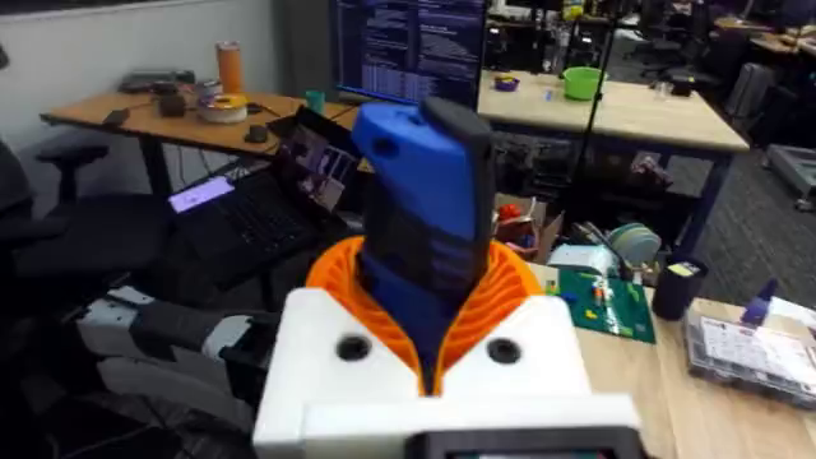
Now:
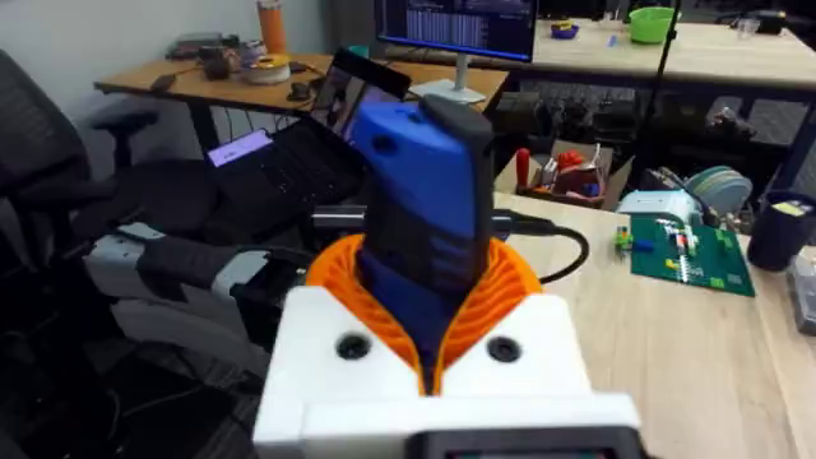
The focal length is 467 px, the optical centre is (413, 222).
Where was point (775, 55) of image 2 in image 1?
[686, 116]
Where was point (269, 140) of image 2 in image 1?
[230, 188]
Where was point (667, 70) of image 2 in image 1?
[595, 127]
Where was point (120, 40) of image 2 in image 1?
[70, 71]
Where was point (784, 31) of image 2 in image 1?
[693, 94]
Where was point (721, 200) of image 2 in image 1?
[635, 252]
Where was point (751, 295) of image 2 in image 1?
[653, 342]
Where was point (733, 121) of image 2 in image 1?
[654, 170]
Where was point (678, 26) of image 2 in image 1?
[605, 85]
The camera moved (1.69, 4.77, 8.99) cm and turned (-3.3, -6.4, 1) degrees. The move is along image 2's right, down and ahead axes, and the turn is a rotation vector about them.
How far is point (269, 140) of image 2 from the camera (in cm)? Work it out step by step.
Same point in image 1: (230, 188)
Lens distortion: small
With the camera's turn undone = (230, 188) rotated by (3.3, 6.4, -1) degrees = (286, 165)
Parallax in y = 165 - 140 = 25 px
Pixels from centre = 165 - 222 = -57 px
Depth = (focal length * move down - pixels from centre * move ahead) / parallax = (467 * 4.77 - (-57) * 8.99) / 25 = (2227.59 - (-512.43)) / 25 = 2740.02 / 25 = 109.6 cm
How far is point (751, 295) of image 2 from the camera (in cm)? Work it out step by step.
Same point in image 1: (653, 342)
Lens distortion: small
With the camera's turn undone = (653, 342) rotated by (3.3, 6.4, -1) degrees = (721, 316)
Parallax in x = 721 - 751 = -30 px
Pixels from centre = 721 - 413 = 308 px
Depth = (focal length * move right - pixels from centre * move ahead) / parallax = (467 * 1.69 - 308 * 8.99) / (-30) = (789.23 - 2768.92) / (-30) = -1979.69 / (-30) = 66.0 cm
